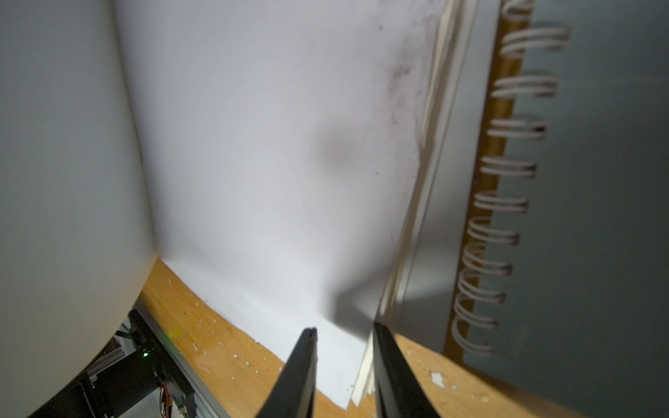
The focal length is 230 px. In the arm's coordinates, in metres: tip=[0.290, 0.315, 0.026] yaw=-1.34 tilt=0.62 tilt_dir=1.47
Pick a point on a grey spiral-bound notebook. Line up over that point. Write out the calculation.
Grey spiral-bound notebook: pixel (597, 180)
Spot straight below the gripper: (354, 322)
Error right in the picture ~ 0.062 m
Error up in the picture ~ 0.067 m
Picture right, in the arm's axes = (cos(yaw), sin(yaw)) = (cos(-1.34), sin(-1.34)) = (0.229, -0.973)
Picture up, in the arm's axes = (-sin(yaw), cos(yaw)) = (0.973, 0.229)
Move = error right * picture right + error up * picture up = 0.062 * (0.229, -0.973) + 0.067 * (0.973, 0.229) = (0.079, -0.045) m
Goal = tip + move = (0.290, 0.315) + (0.079, -0.045) = (0.369, 0.270) m
Distance to move = sqrt(0.079**2 + (-0.045)**2) = 0.091 m
Lined up already (within 0.02 m)? 0.091 >= 0.02, so no
